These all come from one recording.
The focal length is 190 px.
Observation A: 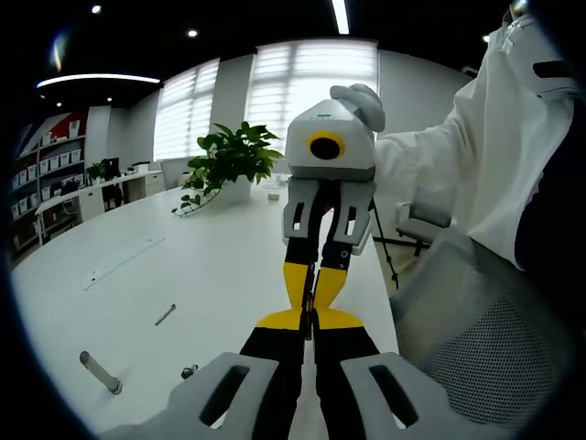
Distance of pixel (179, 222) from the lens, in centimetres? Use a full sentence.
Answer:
Along the camera's viewing axis, pixel (179, 222) is 55.9 cm out.
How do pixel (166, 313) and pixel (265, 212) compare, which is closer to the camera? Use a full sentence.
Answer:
Between pixel (166, 313) and pixel (265, 212), the one that comes first in depth is pixel (166, 313).
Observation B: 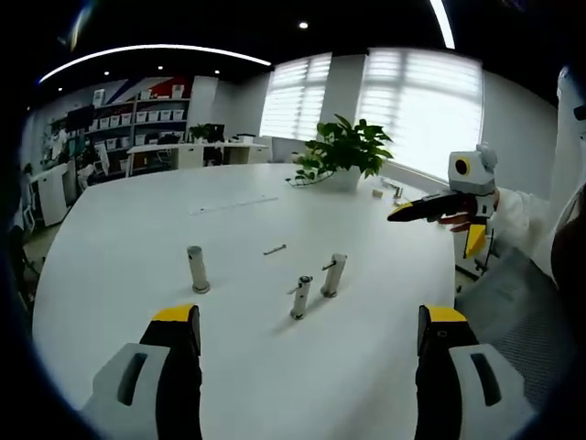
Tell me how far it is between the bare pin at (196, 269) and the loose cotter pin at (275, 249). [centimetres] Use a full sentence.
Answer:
A straight line from the bare pin at (196, 269) to the loose cotter pin at (275, 249) would be 16.6 cm long.
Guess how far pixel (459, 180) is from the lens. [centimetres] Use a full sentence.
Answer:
The camera is separated from pixel (459, 180) by 21.9 cm.
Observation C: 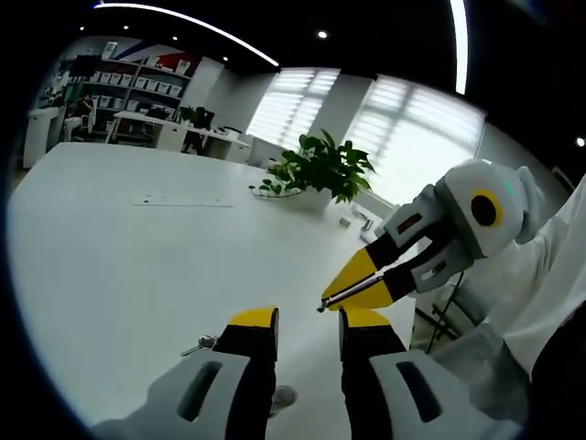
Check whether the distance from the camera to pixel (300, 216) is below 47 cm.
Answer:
No.
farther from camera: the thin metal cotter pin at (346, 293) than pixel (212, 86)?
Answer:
No.
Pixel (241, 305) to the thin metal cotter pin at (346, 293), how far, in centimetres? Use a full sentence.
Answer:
Pixel (241, 305) and the thin metal cotter pin at (346, 293) are 17.7 cm apart.
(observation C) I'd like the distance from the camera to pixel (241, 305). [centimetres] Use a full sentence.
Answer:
Pixel (241, 305) has a depth from the camera of 24.8 cm.
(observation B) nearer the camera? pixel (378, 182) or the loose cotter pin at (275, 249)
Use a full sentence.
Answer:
Of pixel (378, 182) and the loose cotter pin at (275, 249), the one in front from the camera's view is the loose cotter pin at (275, 249).
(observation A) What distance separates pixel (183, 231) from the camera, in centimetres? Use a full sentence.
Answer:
The camera depth at pixel (183, 231) is 49.7 cm.
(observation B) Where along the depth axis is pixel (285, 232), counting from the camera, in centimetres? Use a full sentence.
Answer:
The z-distance from the camera to pixel (285, 232) is 42.7 cm.
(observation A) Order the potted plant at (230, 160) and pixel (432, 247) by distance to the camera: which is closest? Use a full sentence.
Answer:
Between the potted plant at (230, 160) and pixel (432, 247), the one more in the foreground is pixel (432, 247).
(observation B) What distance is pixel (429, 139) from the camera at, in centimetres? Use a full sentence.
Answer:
By my estimate, pixel (429, 139) is 184.8 cm from the camera.
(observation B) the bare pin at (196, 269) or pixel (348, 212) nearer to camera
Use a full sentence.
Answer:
Comparing the bare pin at (196, 269) with pixel (348, 212), the nearer to the camera is the bare pin at (196, 269).
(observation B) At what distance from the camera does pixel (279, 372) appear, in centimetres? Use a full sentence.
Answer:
The distance between the camera and pixel (279, 372) comes out to 15.3 cm.
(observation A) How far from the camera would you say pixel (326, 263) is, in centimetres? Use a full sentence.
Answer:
In camera coordinates, pixel (326, 263) has a depth of 14.7 cm.
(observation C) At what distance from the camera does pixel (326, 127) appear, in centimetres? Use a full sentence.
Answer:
Pixel (326, 127) lies at roughly 267.3 cm from the camera.
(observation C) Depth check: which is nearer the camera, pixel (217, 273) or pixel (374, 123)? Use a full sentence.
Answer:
From the camera's viewpoint, the closer of pixel (217, 273) and pixel (374, 123) is pixel (217, 273).
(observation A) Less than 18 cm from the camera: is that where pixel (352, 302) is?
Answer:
No.
